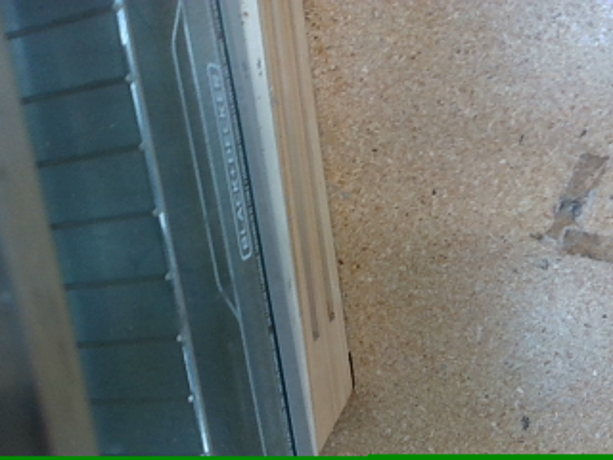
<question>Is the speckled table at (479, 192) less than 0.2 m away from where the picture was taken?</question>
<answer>no</answer>
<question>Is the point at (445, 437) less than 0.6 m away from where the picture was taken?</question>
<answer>yes</answer>
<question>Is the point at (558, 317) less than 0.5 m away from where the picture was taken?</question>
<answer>yes</answer>
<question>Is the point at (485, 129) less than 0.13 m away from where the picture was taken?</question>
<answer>no</answer>
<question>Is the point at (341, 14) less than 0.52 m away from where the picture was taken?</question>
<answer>yes</answer>
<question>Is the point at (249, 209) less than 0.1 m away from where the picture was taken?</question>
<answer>no</answer>
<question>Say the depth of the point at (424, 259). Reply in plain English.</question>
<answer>The point at (424, 259) appears at a camera distance of 0.280 m.</answer>
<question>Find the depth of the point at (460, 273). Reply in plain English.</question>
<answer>Looking through the camera, the point at (460, 273) is about 0.276 m away.</answer>
